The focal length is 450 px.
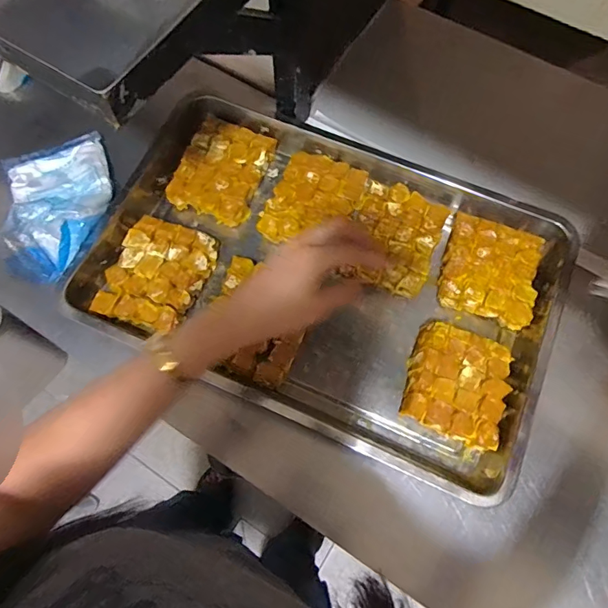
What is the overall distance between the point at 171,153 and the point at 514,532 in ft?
2.163

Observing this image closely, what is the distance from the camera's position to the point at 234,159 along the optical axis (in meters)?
0.646

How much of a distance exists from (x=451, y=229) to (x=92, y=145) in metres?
0.535

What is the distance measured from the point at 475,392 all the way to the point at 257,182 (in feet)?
1.321

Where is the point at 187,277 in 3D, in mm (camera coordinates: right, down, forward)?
(-148, -33, 580)

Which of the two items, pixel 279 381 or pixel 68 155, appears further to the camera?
pixel 68 155

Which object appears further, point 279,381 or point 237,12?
point 279,381

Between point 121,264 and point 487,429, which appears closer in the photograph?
point 487,429

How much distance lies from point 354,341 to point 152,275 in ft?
0.895

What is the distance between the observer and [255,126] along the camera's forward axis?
698 millimetres

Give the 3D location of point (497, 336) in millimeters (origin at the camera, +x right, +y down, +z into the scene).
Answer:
(255, 42, 599)

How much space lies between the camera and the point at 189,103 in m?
0.651

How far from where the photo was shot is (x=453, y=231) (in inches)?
24.67

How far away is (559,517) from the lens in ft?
1.710

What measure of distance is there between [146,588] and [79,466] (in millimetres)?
144

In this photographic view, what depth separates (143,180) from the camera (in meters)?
0.635

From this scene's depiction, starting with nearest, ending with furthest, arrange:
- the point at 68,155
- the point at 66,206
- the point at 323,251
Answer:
the point at 323,251
the point at 66,206
the point at 68,155

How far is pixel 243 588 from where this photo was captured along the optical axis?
25.2 cm

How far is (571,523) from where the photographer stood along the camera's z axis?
518 millimetres

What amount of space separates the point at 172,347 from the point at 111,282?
288 mm

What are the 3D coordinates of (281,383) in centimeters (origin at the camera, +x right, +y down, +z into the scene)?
(-2.8, 9.8, 56.2)

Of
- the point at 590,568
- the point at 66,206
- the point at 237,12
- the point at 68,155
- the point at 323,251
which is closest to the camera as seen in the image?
the point at 323,251

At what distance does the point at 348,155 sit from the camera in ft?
2.176
